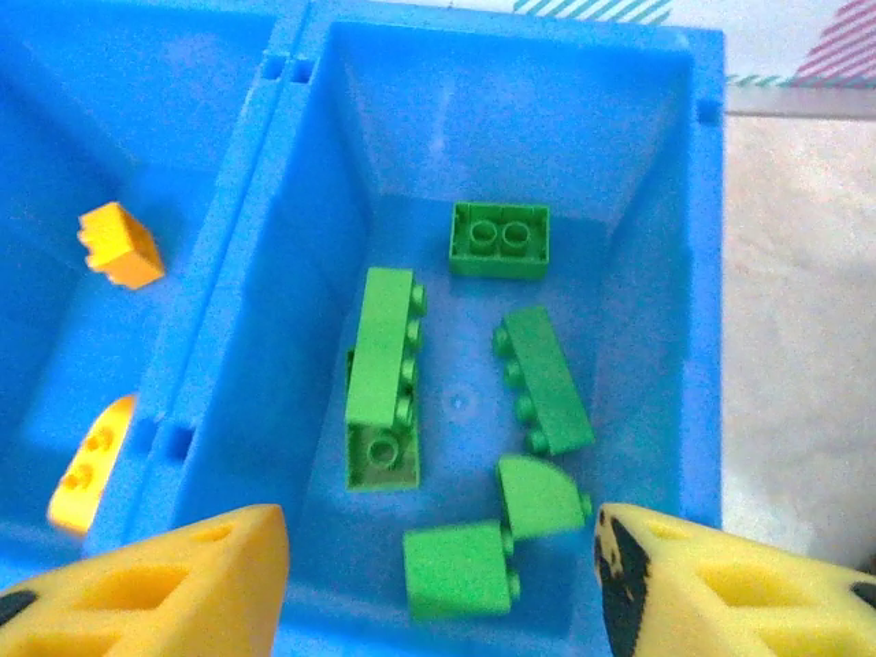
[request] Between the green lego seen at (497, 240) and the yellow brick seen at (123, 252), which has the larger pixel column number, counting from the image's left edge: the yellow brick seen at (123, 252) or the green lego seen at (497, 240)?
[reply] the green lego
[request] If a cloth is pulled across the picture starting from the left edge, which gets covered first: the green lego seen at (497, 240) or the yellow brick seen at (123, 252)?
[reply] the yellow brick
